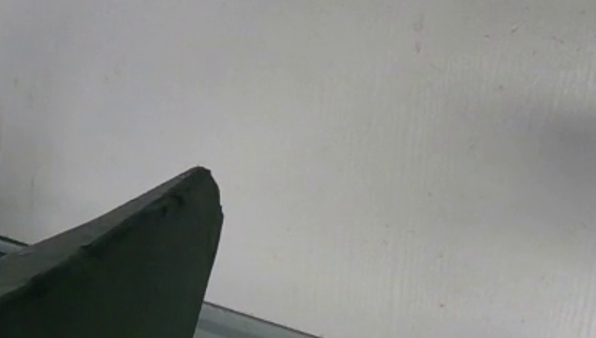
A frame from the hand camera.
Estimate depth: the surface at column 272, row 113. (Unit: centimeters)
It's about 45.0 cm away.
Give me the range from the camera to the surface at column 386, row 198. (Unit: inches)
Roughly 16.4 in from the viewpoint.
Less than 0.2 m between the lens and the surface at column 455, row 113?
no
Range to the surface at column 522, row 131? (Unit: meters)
0.368 m.
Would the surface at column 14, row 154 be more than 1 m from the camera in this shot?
no
